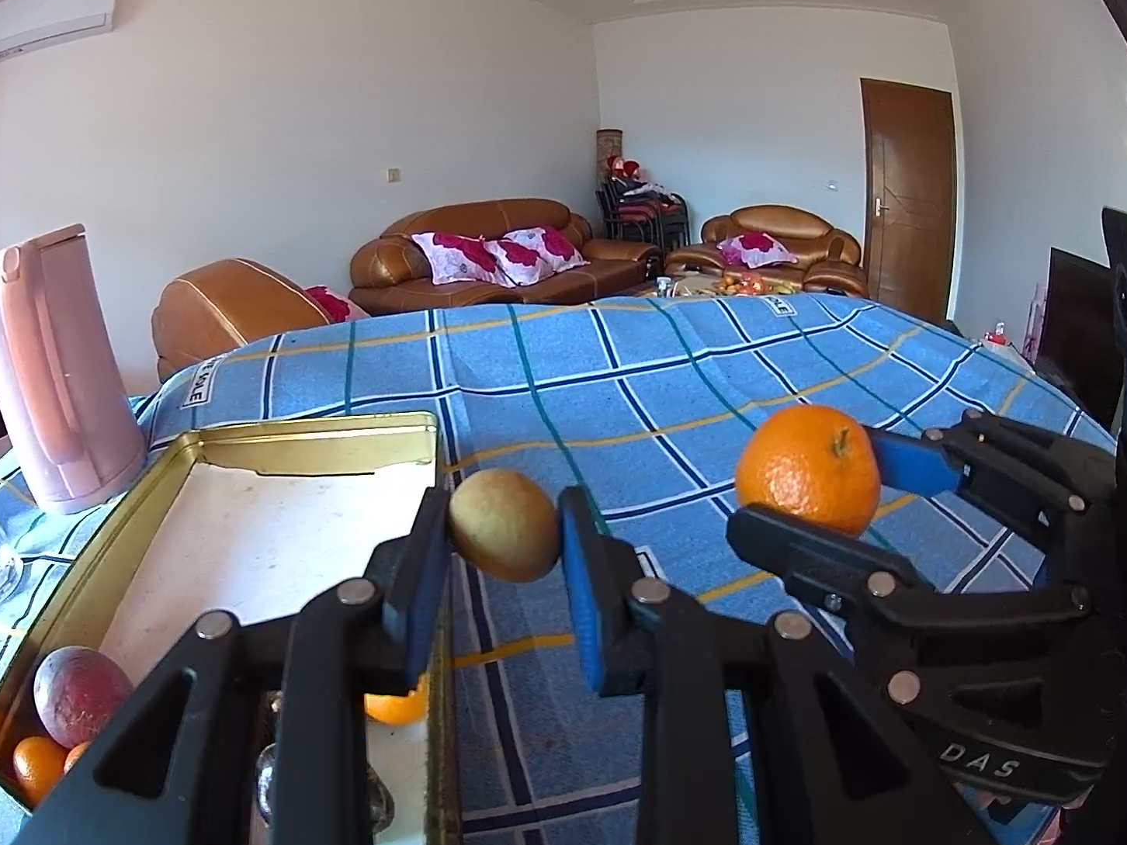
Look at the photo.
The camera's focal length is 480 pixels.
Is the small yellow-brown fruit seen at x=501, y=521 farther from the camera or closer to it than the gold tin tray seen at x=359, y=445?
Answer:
Closer
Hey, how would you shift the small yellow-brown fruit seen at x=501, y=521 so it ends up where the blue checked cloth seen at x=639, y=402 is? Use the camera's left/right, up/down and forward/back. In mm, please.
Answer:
115 mm right / 14 mm up / 284 mm forward
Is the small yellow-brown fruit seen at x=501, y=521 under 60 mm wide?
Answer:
Yep
